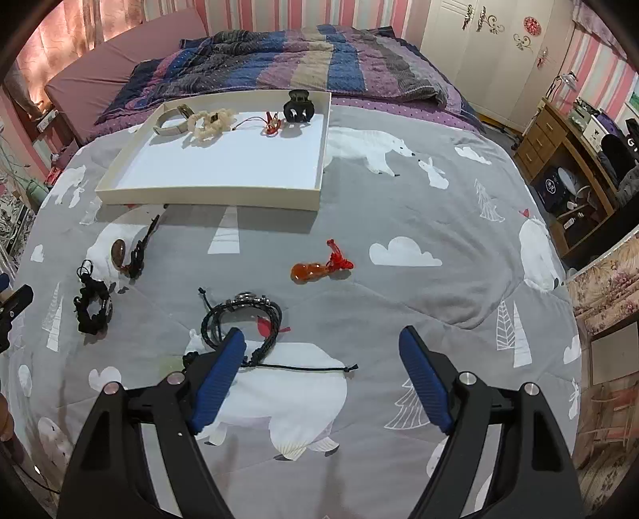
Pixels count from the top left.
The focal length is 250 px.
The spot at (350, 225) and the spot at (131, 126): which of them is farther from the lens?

The spot at (131, 126).

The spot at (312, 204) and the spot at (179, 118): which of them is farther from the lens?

The spot at (179, 118).

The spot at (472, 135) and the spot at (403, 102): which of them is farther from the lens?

The spot at (403, 102).

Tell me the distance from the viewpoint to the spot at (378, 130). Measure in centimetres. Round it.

34 cm.

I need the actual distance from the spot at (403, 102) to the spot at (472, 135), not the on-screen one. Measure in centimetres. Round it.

66 cm.

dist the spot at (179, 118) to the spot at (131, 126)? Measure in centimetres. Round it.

94 cm.

